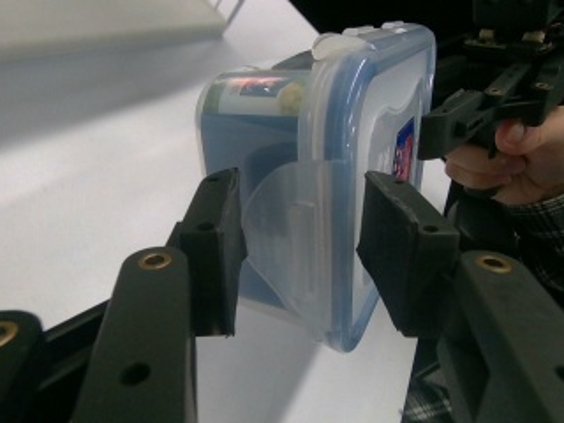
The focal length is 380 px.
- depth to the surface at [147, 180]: 21.5 cm
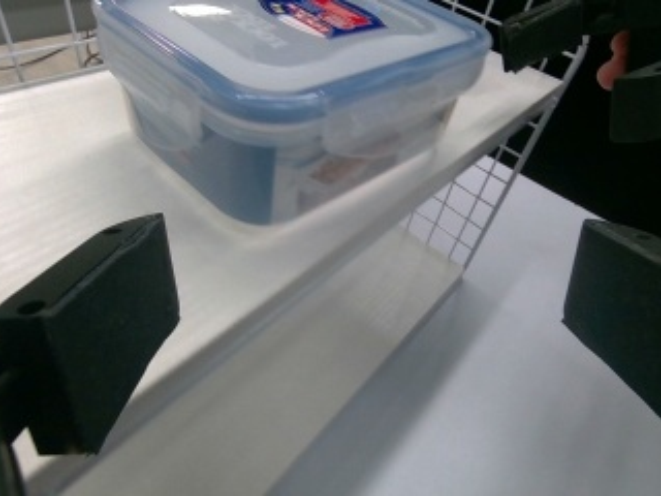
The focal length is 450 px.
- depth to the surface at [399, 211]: 17.5 cm
